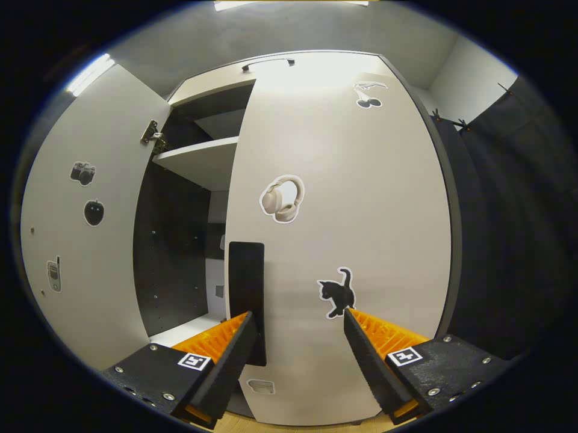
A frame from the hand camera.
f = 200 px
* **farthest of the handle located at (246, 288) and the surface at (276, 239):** The surface at (276, 239)
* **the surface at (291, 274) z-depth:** 17.3 centimeters
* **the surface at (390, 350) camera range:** 6.9 centimeters
